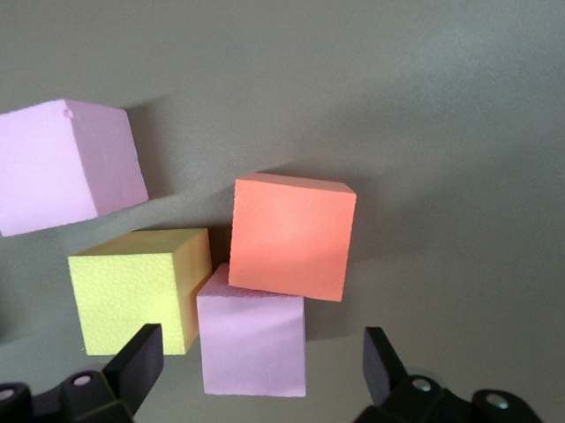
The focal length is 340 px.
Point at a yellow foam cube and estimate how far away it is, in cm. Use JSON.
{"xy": [139, 278], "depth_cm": 18.7}
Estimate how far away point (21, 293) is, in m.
0.265
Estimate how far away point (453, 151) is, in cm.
22.4
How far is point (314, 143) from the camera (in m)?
0.229
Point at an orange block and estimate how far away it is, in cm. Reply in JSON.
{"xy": [291, 235], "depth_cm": 18.1}
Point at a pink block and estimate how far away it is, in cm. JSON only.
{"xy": [252, 330], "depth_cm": 19.2}
